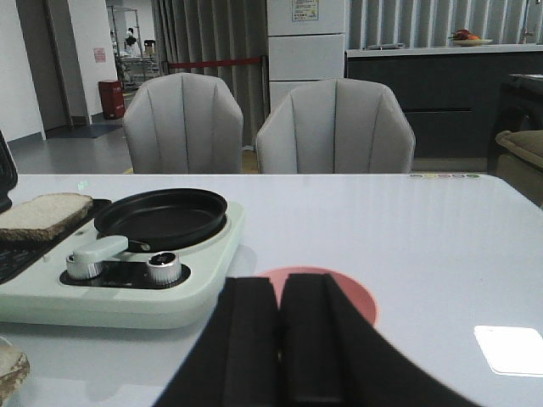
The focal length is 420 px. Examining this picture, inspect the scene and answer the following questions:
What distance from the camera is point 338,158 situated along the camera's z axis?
1.341 meters

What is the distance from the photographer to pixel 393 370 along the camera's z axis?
7.4 centimetres

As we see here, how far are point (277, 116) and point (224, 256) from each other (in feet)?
2.971

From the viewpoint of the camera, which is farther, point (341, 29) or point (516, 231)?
point (341, 29)

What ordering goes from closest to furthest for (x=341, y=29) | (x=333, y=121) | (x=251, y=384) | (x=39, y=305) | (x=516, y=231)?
(x=251, y=384) < (x=39, y=305) < (x=516, y=231) < (x=333, y=121) < (x=341, y=29)

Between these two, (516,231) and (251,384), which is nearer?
(251,384)

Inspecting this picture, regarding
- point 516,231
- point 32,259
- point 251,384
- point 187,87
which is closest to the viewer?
point 251,384

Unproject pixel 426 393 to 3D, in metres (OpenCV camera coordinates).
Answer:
(0.026, 0.033, 0.069)

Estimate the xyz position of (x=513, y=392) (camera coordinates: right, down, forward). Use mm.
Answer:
(201, 163, 345)

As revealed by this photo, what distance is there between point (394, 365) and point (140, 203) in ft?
1.798

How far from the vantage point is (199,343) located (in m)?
0.085

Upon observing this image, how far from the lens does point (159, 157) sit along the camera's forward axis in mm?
1772

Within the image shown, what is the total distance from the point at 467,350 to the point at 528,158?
1.228m

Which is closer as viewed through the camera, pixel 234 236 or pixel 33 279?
pixel 33 279

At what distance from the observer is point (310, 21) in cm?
299.0

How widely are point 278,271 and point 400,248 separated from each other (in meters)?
0.241

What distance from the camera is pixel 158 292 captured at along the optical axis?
0.393m

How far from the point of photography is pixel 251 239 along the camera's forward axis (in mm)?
618

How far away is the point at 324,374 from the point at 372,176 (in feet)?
2.726

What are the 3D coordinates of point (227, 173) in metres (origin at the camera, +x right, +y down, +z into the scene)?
(-0.178, -0.087, 1.781)

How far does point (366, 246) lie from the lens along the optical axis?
59.0 centimetres

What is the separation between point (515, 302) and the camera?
0.458 m

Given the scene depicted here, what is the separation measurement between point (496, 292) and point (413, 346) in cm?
14.9
